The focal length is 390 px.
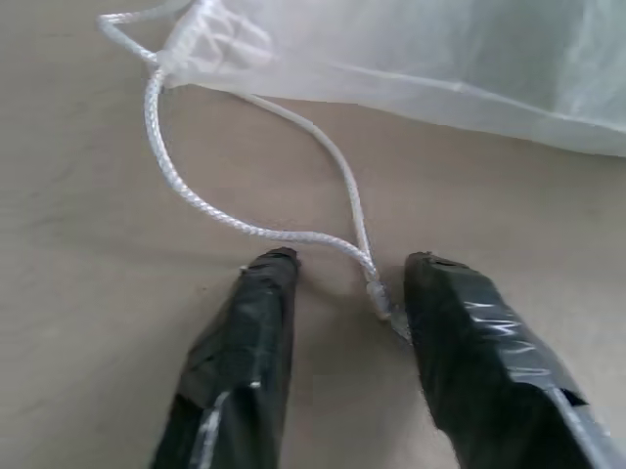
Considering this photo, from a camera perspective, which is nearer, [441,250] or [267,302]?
[267,302]

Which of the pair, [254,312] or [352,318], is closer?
[254,312]

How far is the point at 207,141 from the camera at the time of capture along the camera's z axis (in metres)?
0.12

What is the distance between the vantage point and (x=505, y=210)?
112mm

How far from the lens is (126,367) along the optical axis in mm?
87

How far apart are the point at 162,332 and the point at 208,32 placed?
3.23 inches

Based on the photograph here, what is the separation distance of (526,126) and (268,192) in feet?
0.27

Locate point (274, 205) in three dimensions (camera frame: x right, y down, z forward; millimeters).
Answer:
(-10, -8, 108)

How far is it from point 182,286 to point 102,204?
3.4cm

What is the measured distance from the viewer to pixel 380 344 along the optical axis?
3.60 inches

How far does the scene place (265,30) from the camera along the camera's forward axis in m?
0.11

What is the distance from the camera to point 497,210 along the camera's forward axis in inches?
4.40

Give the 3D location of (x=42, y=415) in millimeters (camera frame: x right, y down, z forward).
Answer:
(-57, 39, 81)

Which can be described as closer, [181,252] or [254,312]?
[254,312]

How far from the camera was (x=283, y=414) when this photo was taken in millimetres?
67

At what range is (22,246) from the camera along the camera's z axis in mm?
99

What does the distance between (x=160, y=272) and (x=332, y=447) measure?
0.190ft

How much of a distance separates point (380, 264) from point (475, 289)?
1.32 inches

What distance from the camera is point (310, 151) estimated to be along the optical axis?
0.387ft

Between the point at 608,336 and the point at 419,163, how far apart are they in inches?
2.64

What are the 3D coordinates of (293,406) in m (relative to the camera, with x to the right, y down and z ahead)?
(-0.003, 0.036, 0.080)
